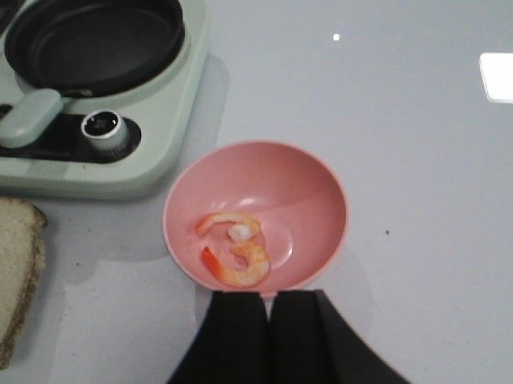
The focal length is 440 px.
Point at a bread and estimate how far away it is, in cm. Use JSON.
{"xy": [10, 224], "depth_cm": 35.4}
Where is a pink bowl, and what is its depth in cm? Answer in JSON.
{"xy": [274, 181], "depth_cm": 37.4}
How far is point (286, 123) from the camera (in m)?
0.444
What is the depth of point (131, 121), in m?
0.373
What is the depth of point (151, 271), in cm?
36.5
